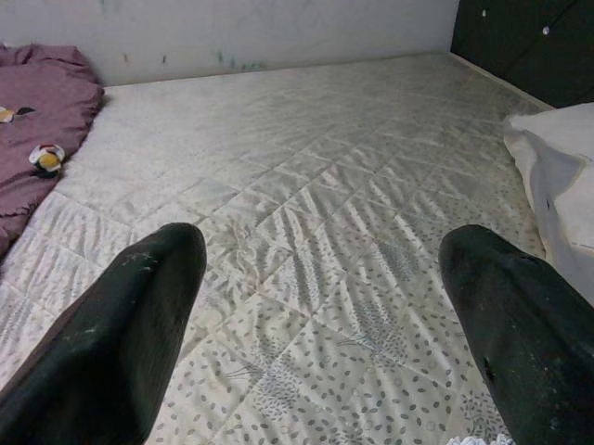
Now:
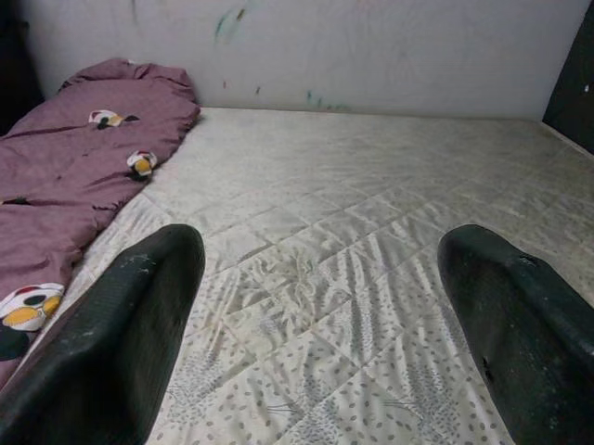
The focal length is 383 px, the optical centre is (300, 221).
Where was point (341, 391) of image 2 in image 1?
[295, 343]
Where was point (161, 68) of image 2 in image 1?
[47, 48]
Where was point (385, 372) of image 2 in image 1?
[334, 315]
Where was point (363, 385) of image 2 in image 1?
[315, 332]
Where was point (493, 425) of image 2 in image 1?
[435, 339]
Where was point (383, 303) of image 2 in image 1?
[324, 252]
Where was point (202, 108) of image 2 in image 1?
[106, 88]
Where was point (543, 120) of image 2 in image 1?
[451, 50]
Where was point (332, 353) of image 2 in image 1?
[282, 310]
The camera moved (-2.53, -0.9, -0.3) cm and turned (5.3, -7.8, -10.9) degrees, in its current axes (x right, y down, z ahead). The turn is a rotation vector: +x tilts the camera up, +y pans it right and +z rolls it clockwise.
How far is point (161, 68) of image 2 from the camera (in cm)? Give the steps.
Same point in image 1: (47, 48)
Lens distortion: small
Corrected for the turn = (47, 48) rotated by (-5.3, 7.8, 10.9) degrees = (153, 64)
Disparity in x = 153 - 161 = -8 px, too small to triangulate
Estimated depth: about 128.1 cm
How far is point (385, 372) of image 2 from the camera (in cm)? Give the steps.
Same point in image 1: (334, 315)
Lens distortion: small
Corrected for the turn = (334, 315) rotated by (-5.3, 7.8, 10.9) degrees = (366, 366)
Disparity in x = 366 - 385 = -19 px
Pixels from centre = 366 - 300 = 66 px
Depth = (focal length * move right - pixels from centre * move ahead) / disparity = (383 * (-2.53) - 66 * (-0.3)) / (-19) = (-968.99 - (-19.8)) / (-19) = -949.19 / (-19) = 50.0 cm
